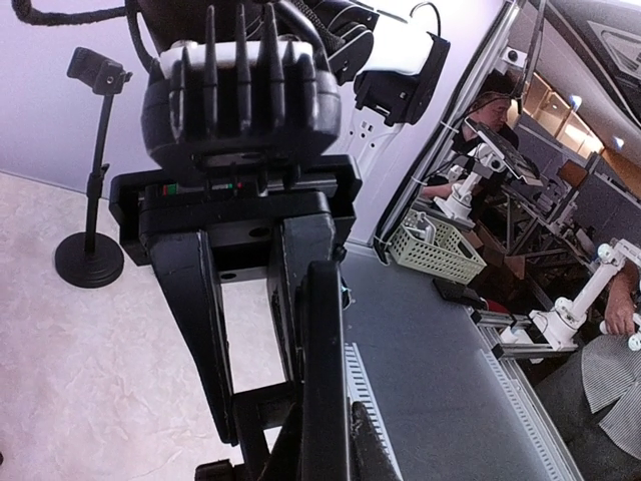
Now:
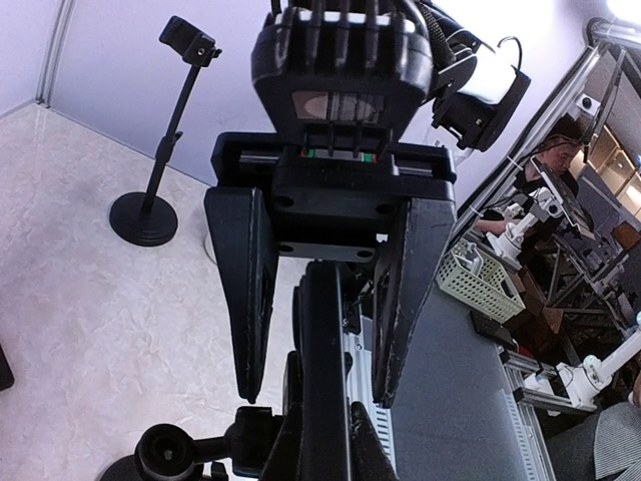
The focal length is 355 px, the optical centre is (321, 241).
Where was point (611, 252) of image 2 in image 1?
[560, 191]
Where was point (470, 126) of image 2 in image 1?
[394, 101]
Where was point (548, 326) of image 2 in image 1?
[512, 273]
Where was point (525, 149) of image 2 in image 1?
[457, 112]
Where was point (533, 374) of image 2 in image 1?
[507, 327]
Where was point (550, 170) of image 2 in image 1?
[486, 128]
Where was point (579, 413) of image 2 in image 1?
[561, 355]
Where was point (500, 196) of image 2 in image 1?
[440, 162]
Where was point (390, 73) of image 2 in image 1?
moved
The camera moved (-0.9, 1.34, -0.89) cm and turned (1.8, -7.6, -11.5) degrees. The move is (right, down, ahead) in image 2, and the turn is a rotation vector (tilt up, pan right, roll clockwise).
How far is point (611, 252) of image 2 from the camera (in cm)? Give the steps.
Match in image 1: (560, 191)
Lens distortion: too large to triangulate
Depth by eye: about 275.6 cm
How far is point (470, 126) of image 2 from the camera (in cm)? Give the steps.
Match in image 1: (394, 101)
Lens distortion: too large to triangulate
Depth by eye: about 41.3 cm
